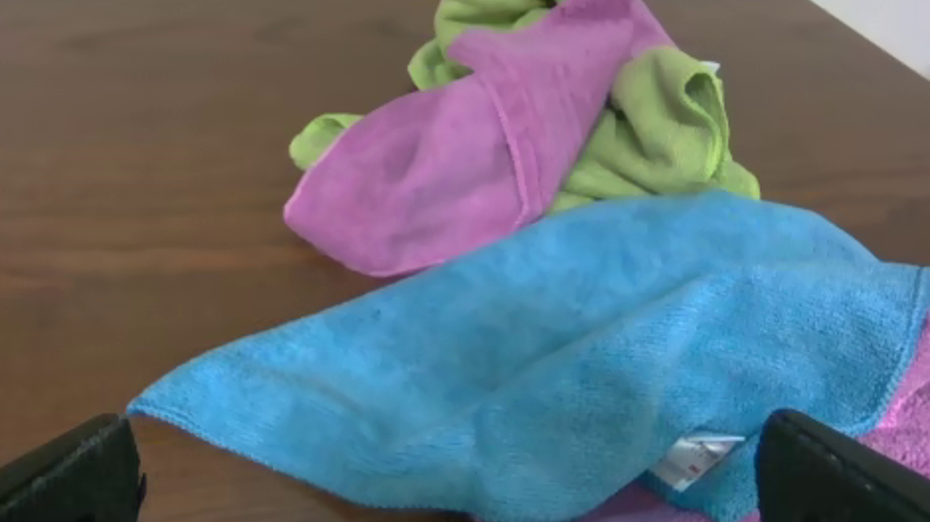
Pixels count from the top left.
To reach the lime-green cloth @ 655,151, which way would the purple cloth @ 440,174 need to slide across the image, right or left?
Right
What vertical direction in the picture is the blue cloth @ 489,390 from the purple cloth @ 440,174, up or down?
Down
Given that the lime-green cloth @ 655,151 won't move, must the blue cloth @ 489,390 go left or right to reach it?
Right
